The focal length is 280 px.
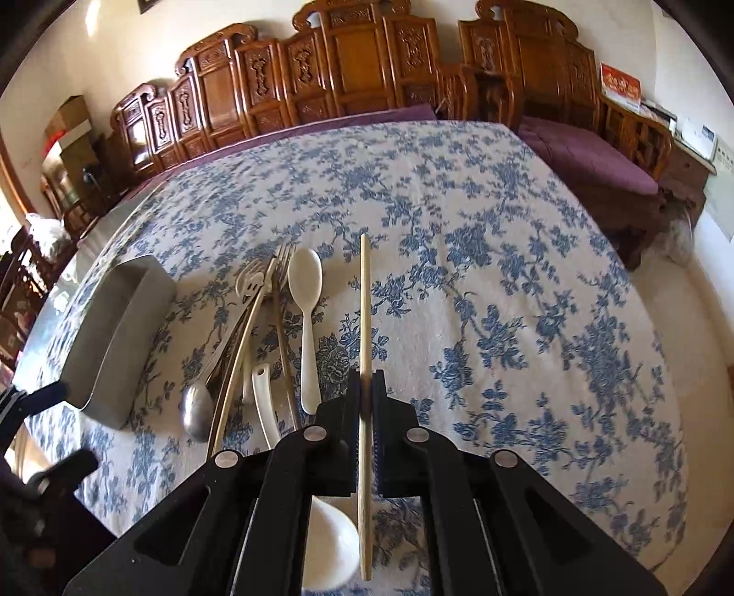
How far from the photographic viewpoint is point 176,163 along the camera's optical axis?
1214mm

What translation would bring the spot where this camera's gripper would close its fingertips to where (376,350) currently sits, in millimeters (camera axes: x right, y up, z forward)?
(8, 5, 86)

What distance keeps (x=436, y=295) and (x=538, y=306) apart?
0.306 ft

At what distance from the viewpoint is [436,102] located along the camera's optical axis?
0.949 meters

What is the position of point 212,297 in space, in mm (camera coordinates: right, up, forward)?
(-170, 14, 281)

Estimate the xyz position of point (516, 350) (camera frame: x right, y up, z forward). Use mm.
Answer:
(116, -31, 194)

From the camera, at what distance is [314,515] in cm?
14.4

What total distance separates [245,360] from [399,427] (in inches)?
7.02

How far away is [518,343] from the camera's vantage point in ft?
0.647

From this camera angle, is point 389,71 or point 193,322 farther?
point 389,71

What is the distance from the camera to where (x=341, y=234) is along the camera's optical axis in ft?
1.008

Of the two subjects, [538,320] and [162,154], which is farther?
[162,154]

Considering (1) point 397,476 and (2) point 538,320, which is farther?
(2) point 538,320

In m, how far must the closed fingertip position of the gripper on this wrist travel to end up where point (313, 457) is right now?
0.060

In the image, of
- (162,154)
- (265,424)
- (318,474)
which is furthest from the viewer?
(162,154)

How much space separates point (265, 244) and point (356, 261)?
0.124 metres

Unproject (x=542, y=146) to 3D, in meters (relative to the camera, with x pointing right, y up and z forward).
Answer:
(0.511, 0.472, 0.599)

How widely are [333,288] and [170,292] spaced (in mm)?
214

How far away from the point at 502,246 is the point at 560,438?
0.193 meters

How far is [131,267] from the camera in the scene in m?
0.289

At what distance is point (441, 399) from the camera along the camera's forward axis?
18.3cm

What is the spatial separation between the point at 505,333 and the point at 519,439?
0.276 ft

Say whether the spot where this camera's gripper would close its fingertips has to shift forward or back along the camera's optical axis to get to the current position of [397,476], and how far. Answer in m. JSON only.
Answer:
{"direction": "back", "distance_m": 0.062}

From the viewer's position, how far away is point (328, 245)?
0.982ft

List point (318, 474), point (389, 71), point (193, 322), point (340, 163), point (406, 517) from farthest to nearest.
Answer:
point (389, 71), point (340, 163), point (193, 322), point (406, 517), point (318, 474)

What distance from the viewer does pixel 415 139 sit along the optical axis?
468mm

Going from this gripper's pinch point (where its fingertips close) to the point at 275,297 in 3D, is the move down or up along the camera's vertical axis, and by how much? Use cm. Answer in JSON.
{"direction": "up", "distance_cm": 4.8}
